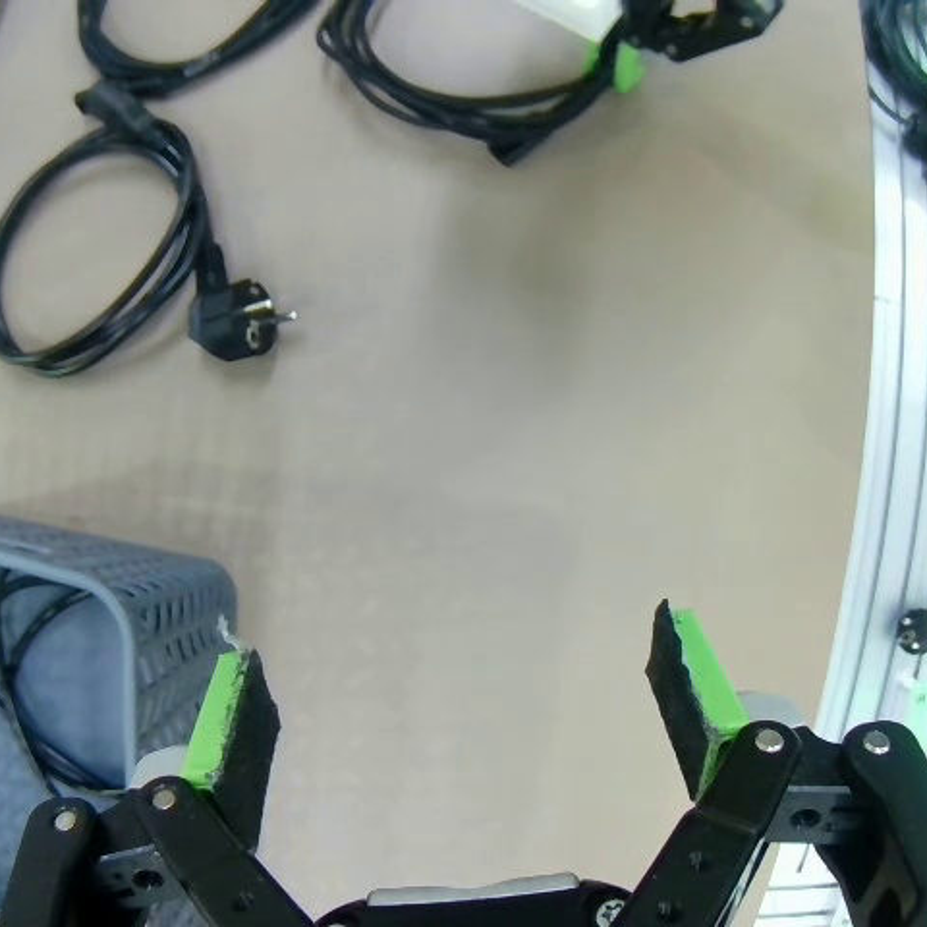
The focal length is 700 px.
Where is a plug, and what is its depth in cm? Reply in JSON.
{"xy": [232, 319], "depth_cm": 30.8}
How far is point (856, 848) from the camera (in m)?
0.084
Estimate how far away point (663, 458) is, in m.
0.330
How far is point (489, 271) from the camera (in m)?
0.333
